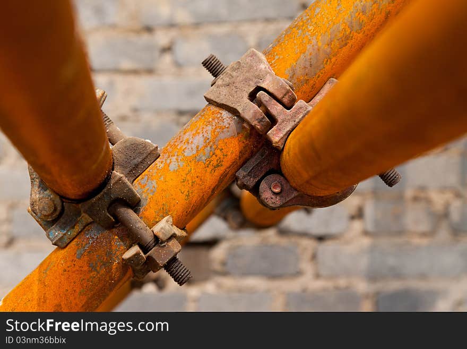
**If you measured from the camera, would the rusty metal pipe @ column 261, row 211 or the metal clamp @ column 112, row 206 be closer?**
The metal clamp.

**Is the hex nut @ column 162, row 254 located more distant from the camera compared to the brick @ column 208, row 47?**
No.

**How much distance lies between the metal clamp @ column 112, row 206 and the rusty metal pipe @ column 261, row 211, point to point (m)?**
~0.208 m.

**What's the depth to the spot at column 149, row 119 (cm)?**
~122.7 cm.

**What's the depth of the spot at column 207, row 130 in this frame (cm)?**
~54.6 cm.

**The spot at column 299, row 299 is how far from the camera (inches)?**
~47.7 in.

